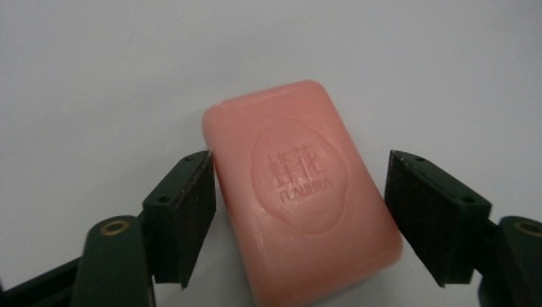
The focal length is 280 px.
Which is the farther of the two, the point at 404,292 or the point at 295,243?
the point at 404,292

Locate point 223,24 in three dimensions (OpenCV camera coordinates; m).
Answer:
(-0.028, -0.074, 0.160)

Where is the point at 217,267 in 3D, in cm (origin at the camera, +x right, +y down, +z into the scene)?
(-2.1, 4.5, 10.9)

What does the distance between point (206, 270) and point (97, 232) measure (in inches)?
2.20

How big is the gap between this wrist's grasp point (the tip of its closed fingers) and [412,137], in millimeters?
67

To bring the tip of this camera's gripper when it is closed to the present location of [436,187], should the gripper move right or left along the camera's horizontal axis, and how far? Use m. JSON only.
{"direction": "right", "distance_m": 0.033}

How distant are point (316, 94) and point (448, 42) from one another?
0.366 feet

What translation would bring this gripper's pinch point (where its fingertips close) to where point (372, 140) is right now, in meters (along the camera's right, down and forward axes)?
(0.040, -0.014, 0.022)

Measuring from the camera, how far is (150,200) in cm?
6.6

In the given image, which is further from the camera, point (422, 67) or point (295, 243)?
point (422, 67)

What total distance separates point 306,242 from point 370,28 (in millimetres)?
138

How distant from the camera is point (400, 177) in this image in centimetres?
8.5

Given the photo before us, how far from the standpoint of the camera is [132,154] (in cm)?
12.5

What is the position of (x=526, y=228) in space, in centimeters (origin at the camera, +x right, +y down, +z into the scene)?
(5.7, 1.7, 6.2)

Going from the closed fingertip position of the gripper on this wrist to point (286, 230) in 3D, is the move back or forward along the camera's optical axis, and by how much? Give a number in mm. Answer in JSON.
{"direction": "back", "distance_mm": 24}

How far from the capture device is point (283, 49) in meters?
0.155

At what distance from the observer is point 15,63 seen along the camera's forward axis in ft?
0.461

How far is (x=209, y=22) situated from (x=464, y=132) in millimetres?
151

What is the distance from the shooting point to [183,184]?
72 mm

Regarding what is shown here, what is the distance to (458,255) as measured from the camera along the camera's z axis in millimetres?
65

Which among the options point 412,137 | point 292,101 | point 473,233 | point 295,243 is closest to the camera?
point 473,233

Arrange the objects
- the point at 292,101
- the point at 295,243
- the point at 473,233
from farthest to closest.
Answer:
the point at 292,101
the point at 295,243
the point at 473,233

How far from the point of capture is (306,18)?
0.545 ft

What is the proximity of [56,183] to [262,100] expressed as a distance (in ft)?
0.312

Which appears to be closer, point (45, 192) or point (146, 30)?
point (45, 192)

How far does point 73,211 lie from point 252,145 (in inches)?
3.17

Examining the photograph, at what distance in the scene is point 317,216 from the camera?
9.1 cm
